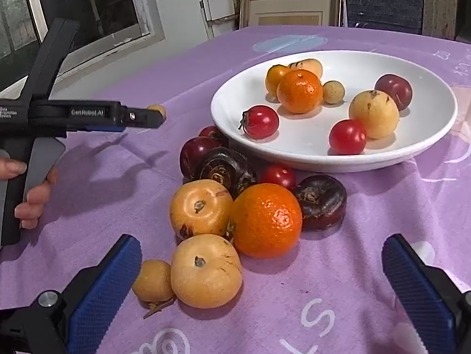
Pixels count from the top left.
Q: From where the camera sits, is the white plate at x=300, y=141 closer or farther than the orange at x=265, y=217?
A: farther
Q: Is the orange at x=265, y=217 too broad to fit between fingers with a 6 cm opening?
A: no
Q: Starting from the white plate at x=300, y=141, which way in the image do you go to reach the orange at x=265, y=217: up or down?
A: down
